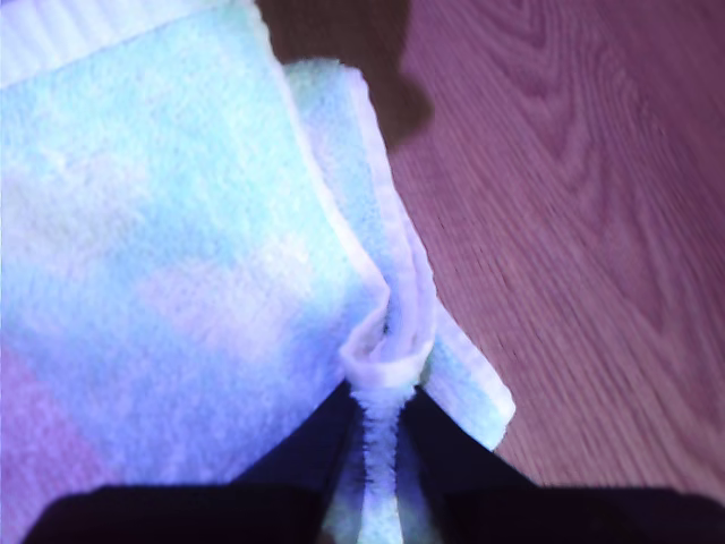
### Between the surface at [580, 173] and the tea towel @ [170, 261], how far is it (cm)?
around 15.4cm

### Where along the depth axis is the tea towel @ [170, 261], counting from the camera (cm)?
around 13.8cm

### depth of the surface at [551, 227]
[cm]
around 18.7cm

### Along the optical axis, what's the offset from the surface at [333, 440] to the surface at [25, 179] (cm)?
around 4.5cm

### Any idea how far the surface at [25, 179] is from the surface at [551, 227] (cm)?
around 16.5cm

